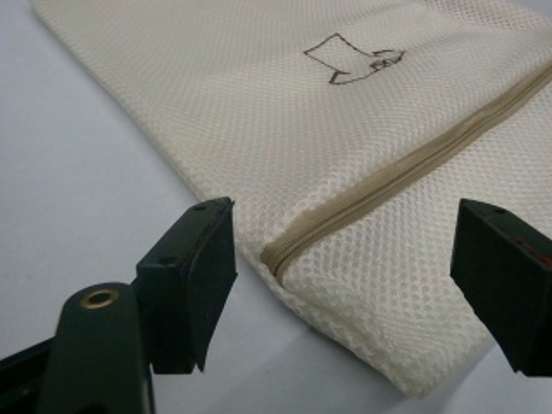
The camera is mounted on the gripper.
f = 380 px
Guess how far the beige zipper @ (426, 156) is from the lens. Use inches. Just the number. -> 6.9
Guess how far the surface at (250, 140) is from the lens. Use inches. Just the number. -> 7.7
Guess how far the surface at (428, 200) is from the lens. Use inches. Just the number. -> 6.4
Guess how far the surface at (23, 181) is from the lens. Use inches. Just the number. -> 7.2
